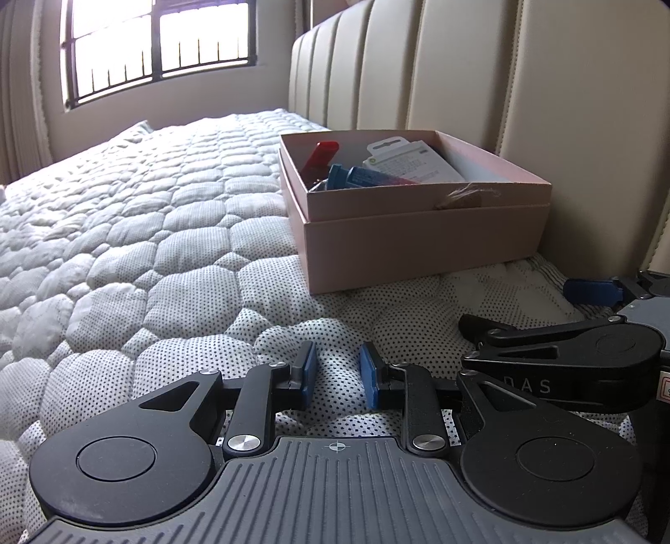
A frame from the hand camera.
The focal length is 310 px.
**Is pixel [335, 124] or is pixel [126, 375] the farther one from the camera? Answer in a sentence.**
As for pixel [335, 124] and pixel [126, 375], the farther away is pixel [335, 124].

**Need to know how much deeper pixel [163, 62] is than pixel [287, 124]. Answer in a sentence.**
Seen from the camera, pixel [163, 62] lies further off than pixel [287, 124] by about 27.3 inches.

**Is pixel [243, 406] nearer the camera than pixel [75, 244], or is it the reverse? Answer in a sentence.**
Of pixel [243, 406] and pixel [75, 244], the lower depth value goes to pixel [243, 406].

**How far away from the viewer does pixel [593, 273] sit? Tell me briefly.**
The image puts pixel [593, 273] at a depth of 7.7 inches.

**Compute the norm of the vector from pixel [287, 124] to pixel [593, 273]. Tell me briefly.**
The Euclidean distance from pixel [287, 124] to pixel [593, 273] measures 32.5 inches.

**Find the distance between pixel [75, 244] and pixel [335, 124]. Tell me briefly.**
Pixel [75, 244] and pixel [335, 124] sit about 24.6 inches from each other.

